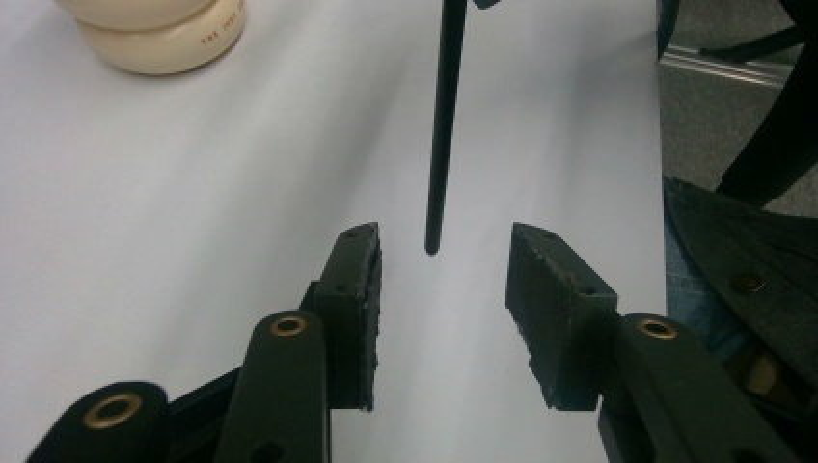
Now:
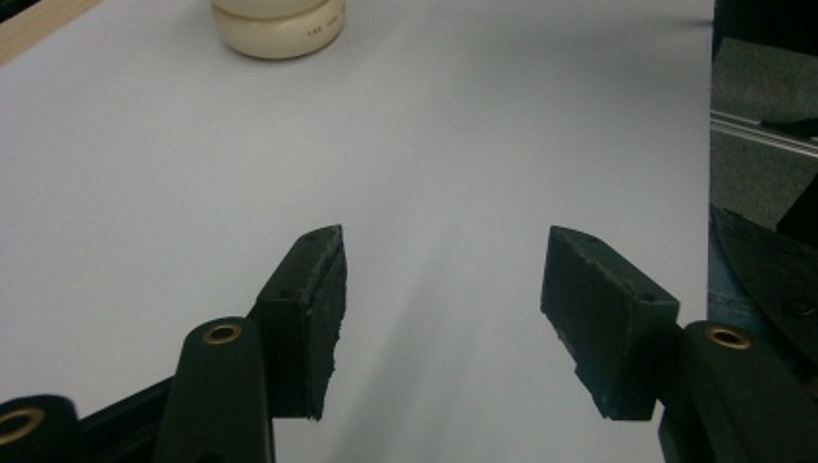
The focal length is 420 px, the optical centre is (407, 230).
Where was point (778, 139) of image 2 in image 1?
[716, 67]
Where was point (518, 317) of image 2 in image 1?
[475, 365]
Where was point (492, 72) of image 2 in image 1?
[424, 64]
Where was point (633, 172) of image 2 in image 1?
[583, 173]
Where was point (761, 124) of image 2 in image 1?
[699, 52]
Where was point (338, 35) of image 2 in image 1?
[242, 33]
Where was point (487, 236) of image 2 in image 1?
[434, 272]
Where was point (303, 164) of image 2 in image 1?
[219, 209]
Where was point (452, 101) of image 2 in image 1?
[382, 107]
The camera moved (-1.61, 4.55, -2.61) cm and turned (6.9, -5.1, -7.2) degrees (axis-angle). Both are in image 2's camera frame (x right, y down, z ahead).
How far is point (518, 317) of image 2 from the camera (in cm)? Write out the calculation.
Match in image 1: (475, 365)
Lens distortion: small
With the camera's turn undone = (475, 365) rotated by (-6.9, 5.1, 7.2) degrees = (496, 437)
Shift in y = 437 - 317 = 120 px
Pixels from centre = 437 - 230 = 207 px
Depth = (focal length * move down - pixels from centre * move ahead) / shift = (420 * 4.55 - 207 * (-2.61)) / 120 = (1911 - (-540.27)) / 120 = 2451.27 / 120 = 20.4 cm
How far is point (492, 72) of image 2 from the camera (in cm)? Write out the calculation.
Match in image 1: (424, 64)
Lens distortion: small
With the camera's turn undone = (424, 64) rotated by (-6.9, 5.1, 7.2) degrees = (477, 124)
Shift in y = 124 - 72 = 52 px
Pixels from centre = 124 - 230 = -106 px
Depth = (focal length * move down - pixels from centre * move ahead) / shift = (420 * 4.55 - (-106) * (-2.61)) / 52 = (1911 - 276.66) / 52 = 1634.34 / 52 = 31.4 cm
